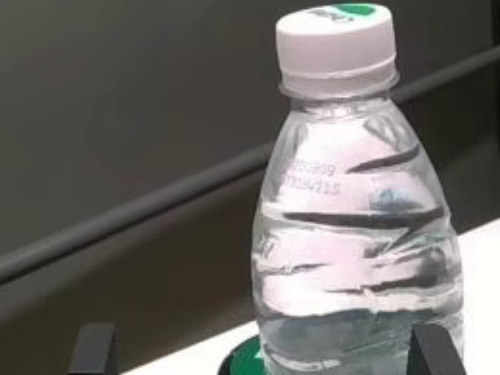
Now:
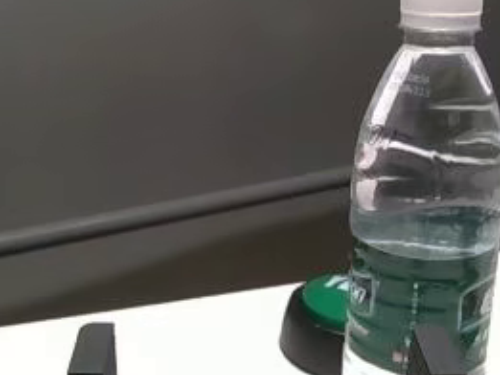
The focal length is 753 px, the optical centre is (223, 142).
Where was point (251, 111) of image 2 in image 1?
[161, 94]
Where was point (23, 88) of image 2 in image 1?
out of view
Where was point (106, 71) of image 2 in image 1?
out of view
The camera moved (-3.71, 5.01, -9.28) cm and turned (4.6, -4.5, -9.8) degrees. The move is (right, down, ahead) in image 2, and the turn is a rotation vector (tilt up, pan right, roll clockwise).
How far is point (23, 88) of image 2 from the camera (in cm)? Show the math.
Match in image 1: out of view, so can't triangulate
Depth by eye: about 85.3 cm
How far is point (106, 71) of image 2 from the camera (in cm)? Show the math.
Match in image 1: out of view, so can't triangulate
Depth by eye: about 89.8 cm
